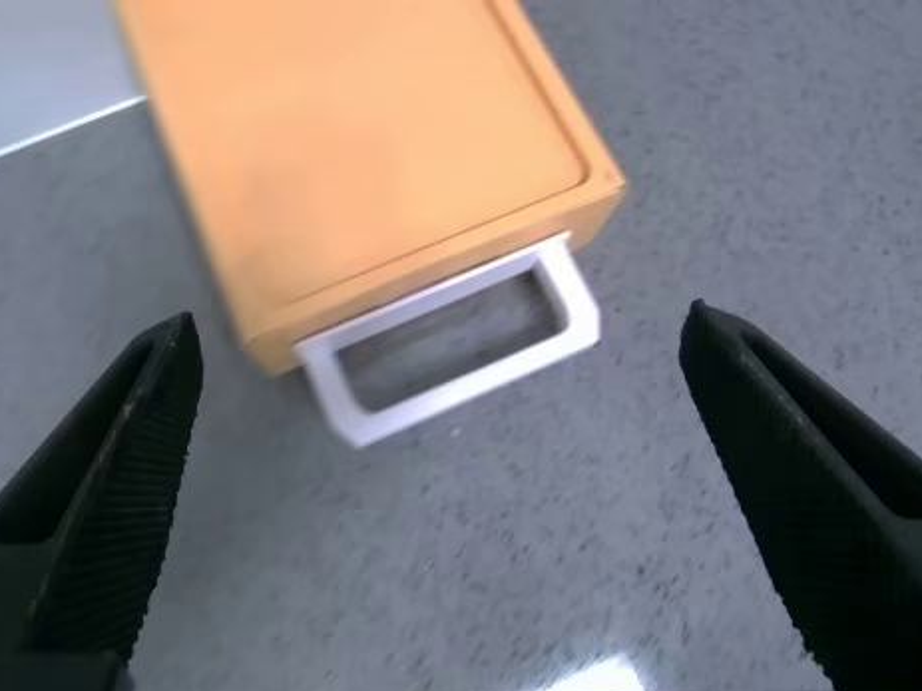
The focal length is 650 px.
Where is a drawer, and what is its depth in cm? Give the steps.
Location: (361, 138)
Opposite edges: (200, 239), (572, 92)
Apparent size = sqrt((572 - 200)^2 + (239 - 92)^2) = 400 px
Physical size: about 19.7 cm
Depth = focal length * physical size / apparent size = 650 * 19.7 / 400 = 32.0 cm
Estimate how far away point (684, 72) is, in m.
0.41
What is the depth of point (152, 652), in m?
0.33
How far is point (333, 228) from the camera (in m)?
0.31
